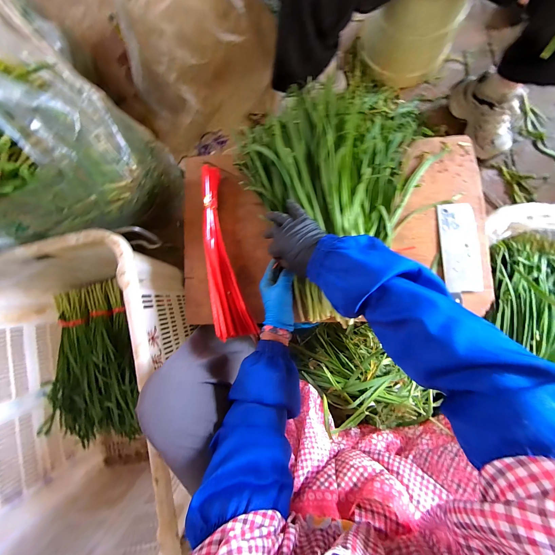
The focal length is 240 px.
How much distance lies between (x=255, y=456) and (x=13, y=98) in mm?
594

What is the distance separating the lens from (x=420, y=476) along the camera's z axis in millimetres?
382

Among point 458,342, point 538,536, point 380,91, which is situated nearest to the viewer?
point 538,536

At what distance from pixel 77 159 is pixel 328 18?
0.555m

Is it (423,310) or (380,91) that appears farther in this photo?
(380,91)

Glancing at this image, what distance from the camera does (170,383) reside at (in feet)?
1.152

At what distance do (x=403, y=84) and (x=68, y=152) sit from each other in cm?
97.9

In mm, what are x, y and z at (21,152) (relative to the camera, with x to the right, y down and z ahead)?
(-399, -194, 373)

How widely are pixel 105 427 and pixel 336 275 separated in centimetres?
83.0

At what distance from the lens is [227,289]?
46.5cm

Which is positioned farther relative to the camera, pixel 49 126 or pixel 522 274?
pixel 522 274

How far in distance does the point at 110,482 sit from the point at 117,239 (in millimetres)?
753

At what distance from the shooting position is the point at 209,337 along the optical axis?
533 mm

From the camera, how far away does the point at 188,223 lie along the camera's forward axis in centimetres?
52.4

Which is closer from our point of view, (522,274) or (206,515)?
(206,515)

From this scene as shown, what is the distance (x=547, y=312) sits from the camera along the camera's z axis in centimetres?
54.1

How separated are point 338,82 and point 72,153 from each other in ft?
2.554

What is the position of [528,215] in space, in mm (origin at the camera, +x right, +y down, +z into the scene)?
(599, -147, 571)

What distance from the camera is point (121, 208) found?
0.546 m

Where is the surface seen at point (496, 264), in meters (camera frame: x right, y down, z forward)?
(0.526, -0.031, 0.576)

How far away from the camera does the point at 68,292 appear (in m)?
0.710

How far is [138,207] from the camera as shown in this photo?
1.958ft

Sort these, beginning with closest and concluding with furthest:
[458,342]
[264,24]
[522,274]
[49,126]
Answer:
[458,342] < [49,126] < [522,274] < [264,24]
